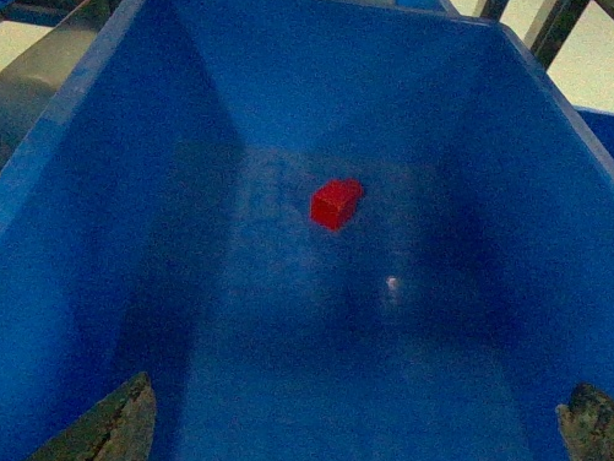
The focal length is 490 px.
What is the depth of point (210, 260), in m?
0.450
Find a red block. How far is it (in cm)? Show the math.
Location: (337, 202)
Edges: (322, 225), (345, 179)
Span in the image = √((345 − 322)² + (225 − 179)²) = 51 px
True span ≈ 5.4 cm
Distance = focal length × true span ÷ span in the image = 490 × 5.4 ÷ 51 = 51.9 cm
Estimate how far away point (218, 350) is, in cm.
38.7
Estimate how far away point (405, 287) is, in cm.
46.0
